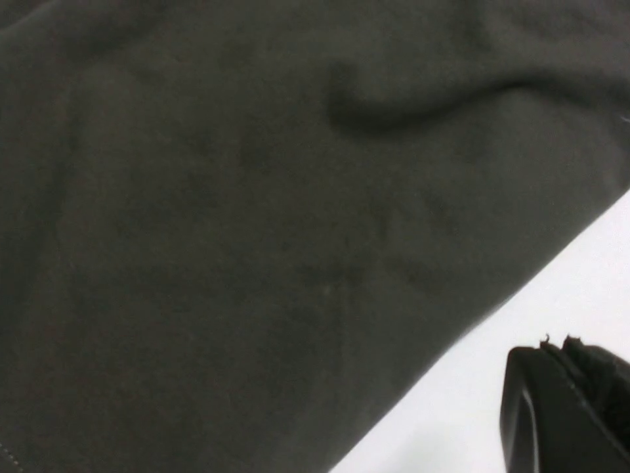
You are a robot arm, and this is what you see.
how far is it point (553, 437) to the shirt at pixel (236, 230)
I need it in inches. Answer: It comes to 7.0 in.
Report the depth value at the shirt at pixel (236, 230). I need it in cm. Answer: About 24.8 cm.
